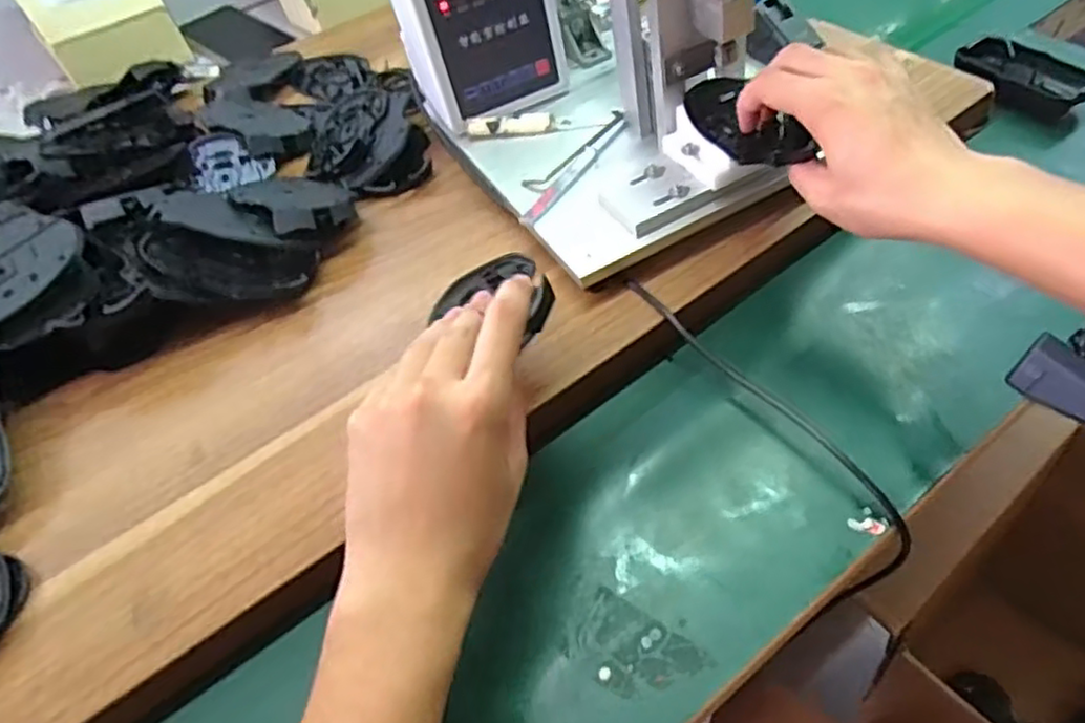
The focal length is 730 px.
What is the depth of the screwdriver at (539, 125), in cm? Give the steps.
Edge pixels: (463, 132), (614, 114)
True size across the view ≈ 12.0 cm
Size in pixels = √((614 - 463)² + (132 - 114)²) = 152 px
Distance from the camera = focal length · true size / size in pixels = 730 · 12.0 / 152 = 57.6 cm
